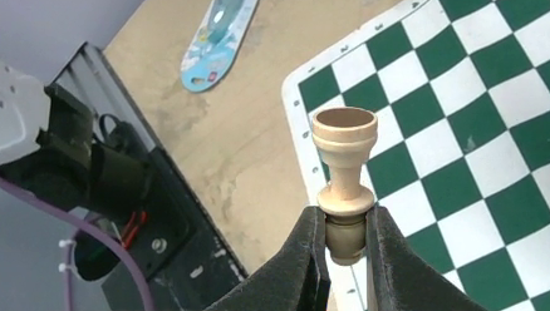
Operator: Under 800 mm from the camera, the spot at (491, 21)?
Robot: Yes
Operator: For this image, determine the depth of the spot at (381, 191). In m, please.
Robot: About 0.414 m
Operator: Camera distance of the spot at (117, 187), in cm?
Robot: About 53.7 cm
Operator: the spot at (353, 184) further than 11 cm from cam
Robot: Yes
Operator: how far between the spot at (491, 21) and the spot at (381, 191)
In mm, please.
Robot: About 158 mm
